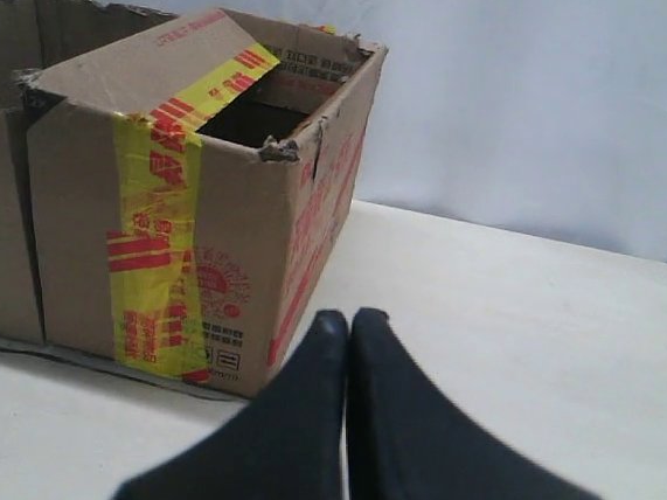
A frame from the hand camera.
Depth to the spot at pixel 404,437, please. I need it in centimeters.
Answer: 7 cm.
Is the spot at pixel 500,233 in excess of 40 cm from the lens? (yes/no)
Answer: Yes.
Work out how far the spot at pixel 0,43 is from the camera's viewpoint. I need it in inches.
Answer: 24 in.
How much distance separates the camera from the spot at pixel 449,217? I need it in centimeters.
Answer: 73 cm.
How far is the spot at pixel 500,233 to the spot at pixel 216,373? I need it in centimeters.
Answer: 41 cm.
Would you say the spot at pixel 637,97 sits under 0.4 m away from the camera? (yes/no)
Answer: No.
